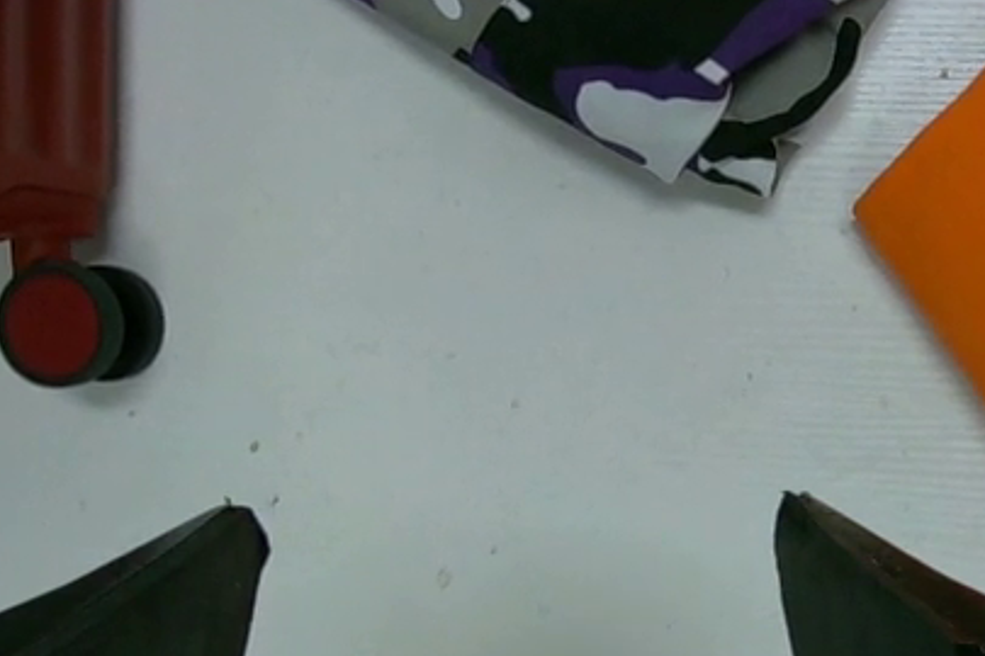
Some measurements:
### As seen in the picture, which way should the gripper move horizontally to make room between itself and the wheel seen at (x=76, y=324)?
right

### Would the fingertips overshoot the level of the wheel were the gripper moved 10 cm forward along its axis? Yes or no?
no

